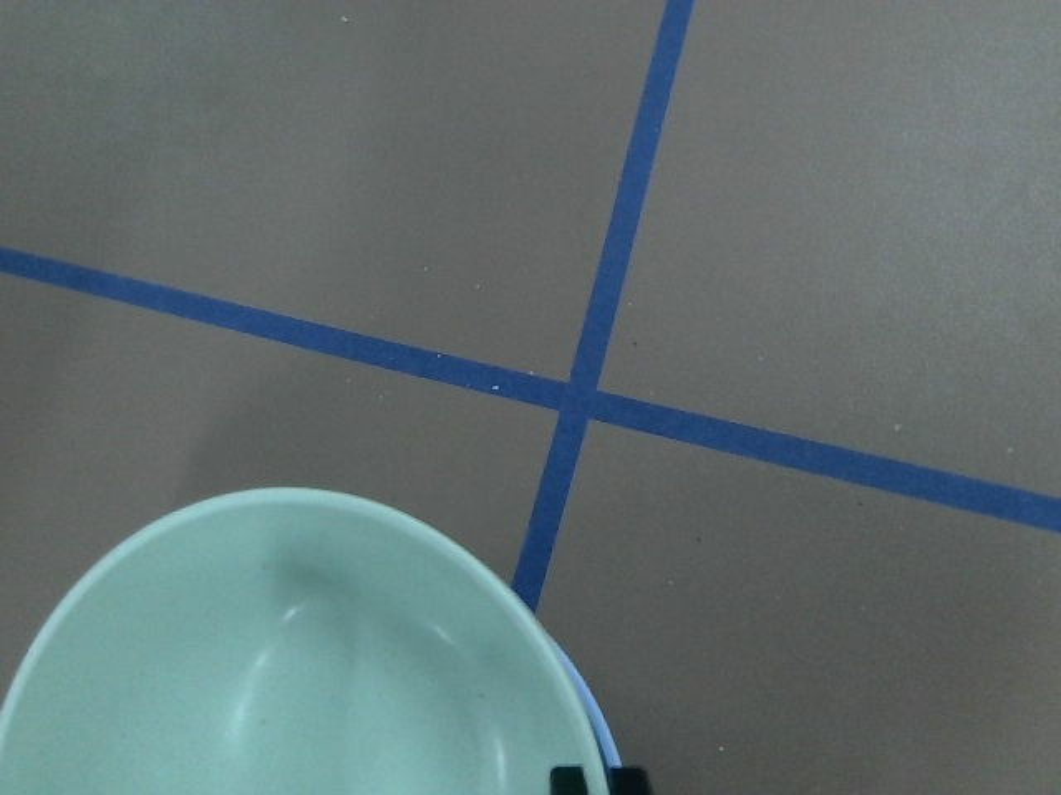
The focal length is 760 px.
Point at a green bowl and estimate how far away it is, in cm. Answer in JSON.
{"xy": [289, 641], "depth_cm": 21.3}
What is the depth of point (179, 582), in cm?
19.8
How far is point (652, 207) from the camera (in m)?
0.268
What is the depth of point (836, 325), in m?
0.248
